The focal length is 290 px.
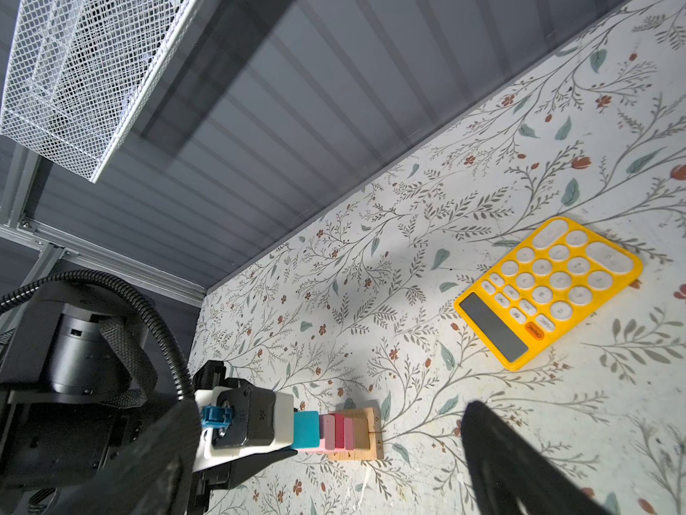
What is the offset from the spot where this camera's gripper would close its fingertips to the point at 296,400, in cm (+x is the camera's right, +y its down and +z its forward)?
(-7.0, 16.3, 36.3)

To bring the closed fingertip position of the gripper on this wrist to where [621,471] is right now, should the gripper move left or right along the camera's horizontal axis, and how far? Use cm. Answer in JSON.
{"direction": "right", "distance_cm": 20.8}

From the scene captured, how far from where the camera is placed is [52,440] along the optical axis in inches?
7.08

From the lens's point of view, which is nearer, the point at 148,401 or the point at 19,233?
the point at 148,401

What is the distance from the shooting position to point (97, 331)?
17.9 cm

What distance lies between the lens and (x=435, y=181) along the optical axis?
1.455 feet

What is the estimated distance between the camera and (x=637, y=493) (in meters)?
0.213

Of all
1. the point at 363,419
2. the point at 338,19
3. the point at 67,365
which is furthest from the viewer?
the point at 338,19

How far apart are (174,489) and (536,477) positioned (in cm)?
9.2

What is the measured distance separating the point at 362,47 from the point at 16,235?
84.6 cm

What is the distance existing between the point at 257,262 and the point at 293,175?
0.251m

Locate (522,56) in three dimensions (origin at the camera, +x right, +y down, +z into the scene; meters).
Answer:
(0.259, -0.273, 0.424)

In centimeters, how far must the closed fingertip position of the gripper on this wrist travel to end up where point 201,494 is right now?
19.0

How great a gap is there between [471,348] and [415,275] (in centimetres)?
11.5

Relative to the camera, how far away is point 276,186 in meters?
0.600

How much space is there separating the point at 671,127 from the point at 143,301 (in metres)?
0.473

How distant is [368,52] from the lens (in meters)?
0.408

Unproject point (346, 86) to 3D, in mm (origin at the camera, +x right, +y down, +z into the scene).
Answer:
(4, -249, 444)

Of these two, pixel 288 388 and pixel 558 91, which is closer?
pixel 558 91

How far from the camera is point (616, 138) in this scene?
1.001ft

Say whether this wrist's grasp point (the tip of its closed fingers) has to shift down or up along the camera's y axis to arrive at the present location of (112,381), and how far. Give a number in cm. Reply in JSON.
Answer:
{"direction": "down", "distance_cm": 3.0}

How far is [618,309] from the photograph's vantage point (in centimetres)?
25.5

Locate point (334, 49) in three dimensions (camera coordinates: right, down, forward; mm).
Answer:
(-13, -276, 401)

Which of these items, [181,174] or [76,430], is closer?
[76,430]

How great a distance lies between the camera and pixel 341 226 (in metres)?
0.555

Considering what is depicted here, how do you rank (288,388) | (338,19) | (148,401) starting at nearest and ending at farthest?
(148,401) → (338,19) → (288,388)

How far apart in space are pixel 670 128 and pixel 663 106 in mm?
27
